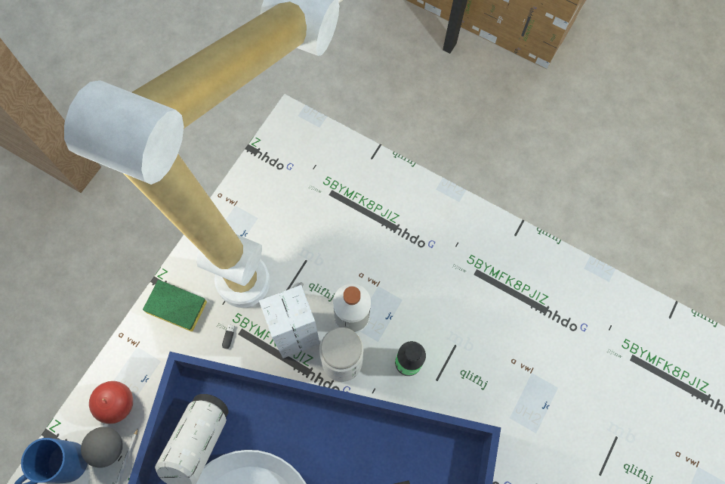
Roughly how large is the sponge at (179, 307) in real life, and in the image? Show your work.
Actual span ≈ 10.4 cm
Edge pixels: (150, 295), (199, 315)
Apparent span = √((199 - 150)² + (315 - 295)²) = 53 px
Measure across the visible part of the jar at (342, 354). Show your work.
Actual span ≈ 7.3 cm
Edge pixels: (319, 354), (362, 354)
Apparent span = 362 - 319 = 43 px
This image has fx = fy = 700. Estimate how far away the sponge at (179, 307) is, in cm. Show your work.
Distance from the camera = focal length · actual span / apparent span = 700 · 10.4 / 53 = 137.4 cm
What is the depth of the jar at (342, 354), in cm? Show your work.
Distance from the camera = focal length · actual span / apparent span = 700 · 7.3 / 43 = 118.8 cm
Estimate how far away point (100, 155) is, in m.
0.682
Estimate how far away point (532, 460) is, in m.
1.272
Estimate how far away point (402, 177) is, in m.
1.453
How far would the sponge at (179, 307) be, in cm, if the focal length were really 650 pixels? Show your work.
Distance from the camera = focal length · actual span / apparent span = 650 · 10.4 / 53 = 127.5 cm
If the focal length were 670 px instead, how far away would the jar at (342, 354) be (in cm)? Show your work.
Distance from the camera = focal length · actual span / apparent span = 670 · 7.3 / 43 = 113.7 cm
